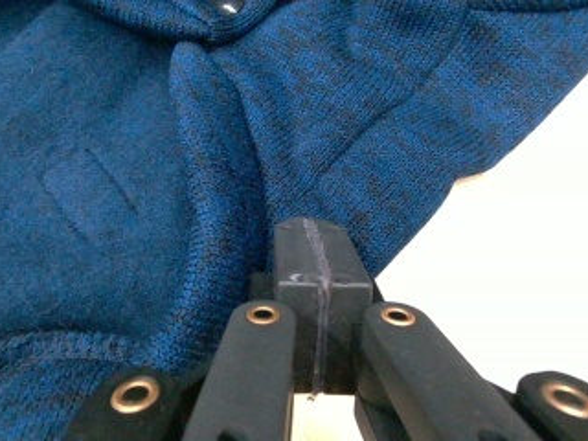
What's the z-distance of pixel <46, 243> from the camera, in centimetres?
11.3 centimetres
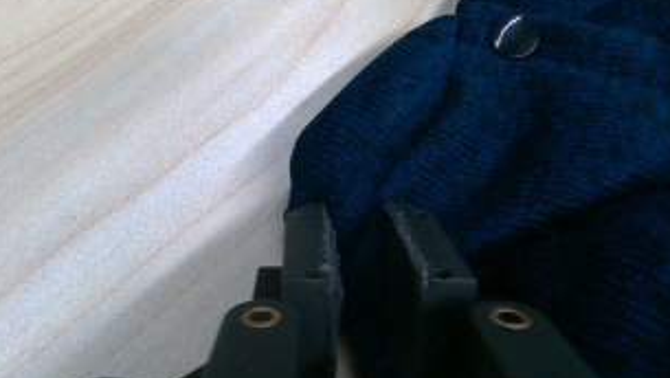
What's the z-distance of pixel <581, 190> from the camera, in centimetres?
9.3 centimetres
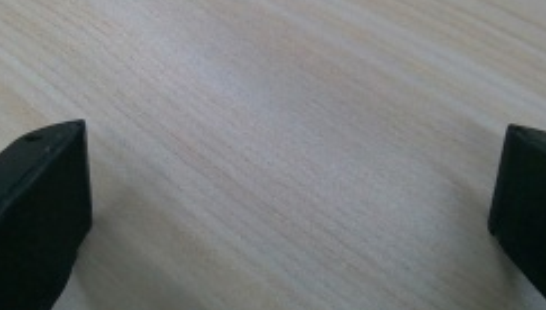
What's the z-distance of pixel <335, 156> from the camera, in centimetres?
11.3 centimetres
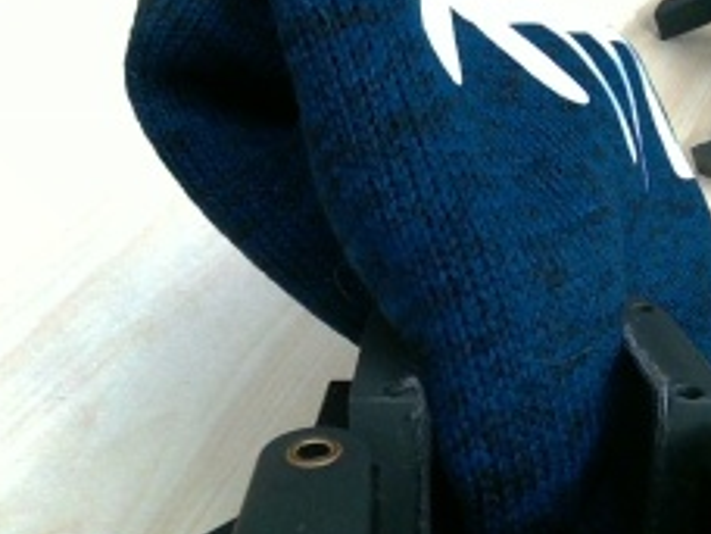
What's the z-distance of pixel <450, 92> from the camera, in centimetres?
8.6 centimetres
